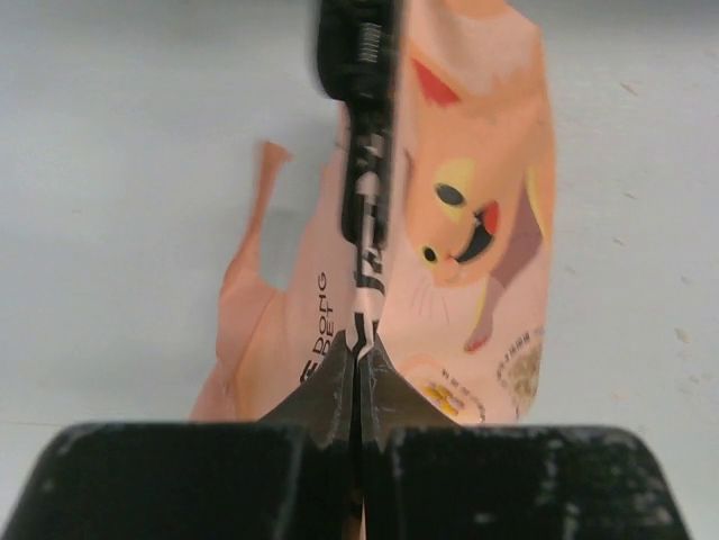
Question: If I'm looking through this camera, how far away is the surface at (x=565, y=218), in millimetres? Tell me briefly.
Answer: Around 279 mm.

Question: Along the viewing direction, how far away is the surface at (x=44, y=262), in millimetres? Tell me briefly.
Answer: It's roughly 310 mm from the lens.

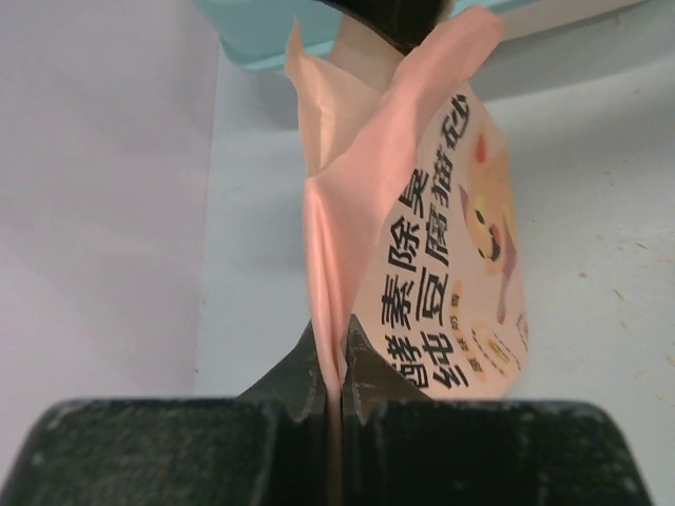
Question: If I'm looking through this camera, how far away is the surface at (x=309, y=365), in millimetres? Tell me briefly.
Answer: Around 89 mm.

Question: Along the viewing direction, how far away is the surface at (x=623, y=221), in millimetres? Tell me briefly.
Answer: It's roughly 309 mm from the lens.

